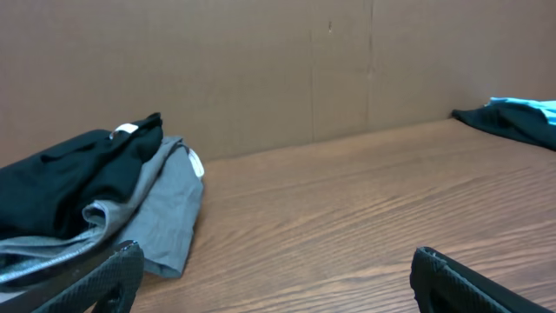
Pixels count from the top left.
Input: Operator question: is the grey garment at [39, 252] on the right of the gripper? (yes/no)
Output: No
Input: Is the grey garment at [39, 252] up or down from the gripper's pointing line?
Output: down
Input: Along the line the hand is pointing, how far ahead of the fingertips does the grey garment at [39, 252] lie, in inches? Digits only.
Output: 6
